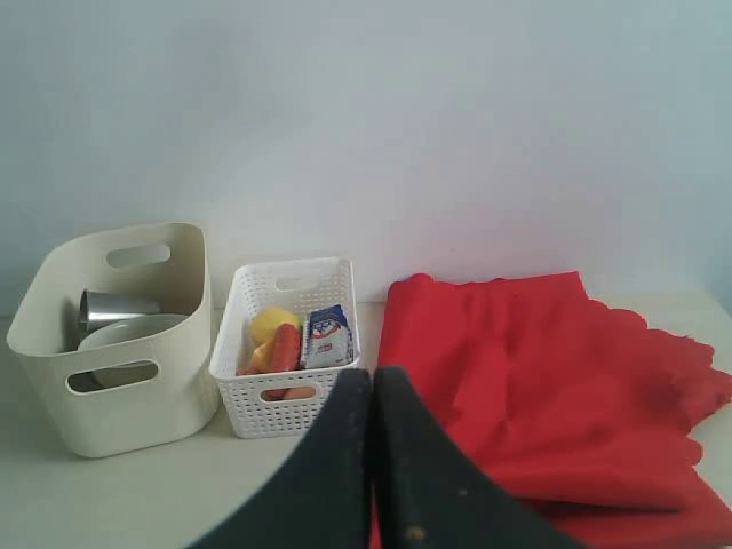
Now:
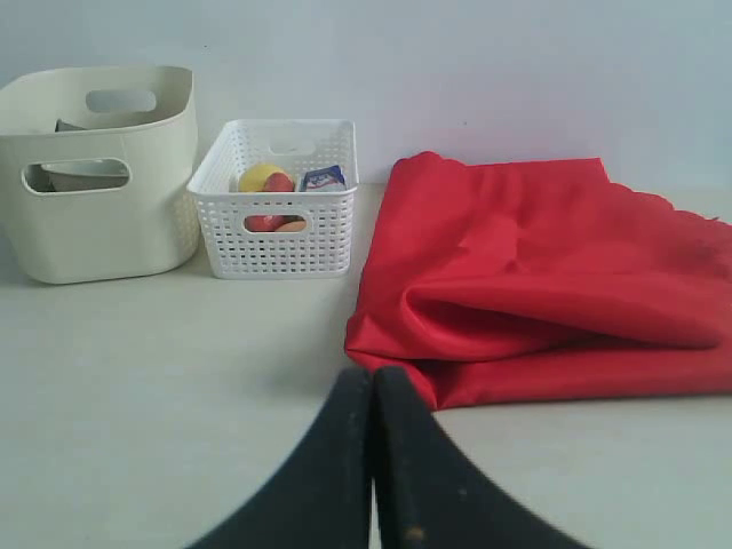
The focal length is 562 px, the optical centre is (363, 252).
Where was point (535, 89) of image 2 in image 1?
[513, 219]
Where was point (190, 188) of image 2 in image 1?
[212, 371]
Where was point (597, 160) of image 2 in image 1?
[575, 274]
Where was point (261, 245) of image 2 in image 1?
[276, 410]
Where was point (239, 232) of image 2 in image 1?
[257, 403]
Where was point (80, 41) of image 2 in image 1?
[97, 204]
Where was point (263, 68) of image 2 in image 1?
[265, 215]
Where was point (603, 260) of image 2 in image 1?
[583, 401]
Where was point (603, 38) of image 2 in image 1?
[570, 176]
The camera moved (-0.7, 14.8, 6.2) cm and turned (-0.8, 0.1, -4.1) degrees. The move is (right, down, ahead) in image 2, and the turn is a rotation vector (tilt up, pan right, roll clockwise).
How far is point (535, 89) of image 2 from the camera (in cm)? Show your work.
Same point in image 1: (513, 219)
Lens distortion: small
With the camera's turn undone = (513, 219) rotated by (0.8, -0.1, 4.1) degrees = (514, 222)
Disparity in y = 222 − 89 = 133 px
Pixels from centre = 222 − 252 = -30 px
Depth = (focal length × move down − pixels from centre × move ahead) / disparity = (562 × 14.8 − (-30) × 6.2) / 133 = (8317.6 − (-186)) / 133 = 8503.6 / 133 = 63.9 cm
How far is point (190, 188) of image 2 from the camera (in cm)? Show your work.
Same point in image 1: (212, 371)
Lens distortion: small
With the camera's turn undone = (212, 371) rotated by (0.8, -0.1, 4.1) degrees = (204, 352)
Disparity in y = 352 − 188 = 164 px
Pixels from centre = 352 − 252 = 100 px
Depth = (focal length × move down − pixels from centre × move ahead) / disparity = (562 × 14.8 − 100 × 6.2) / 164 = (8317.6 − 620) / 164 = 7697.6 / 164 = 46.9 cm
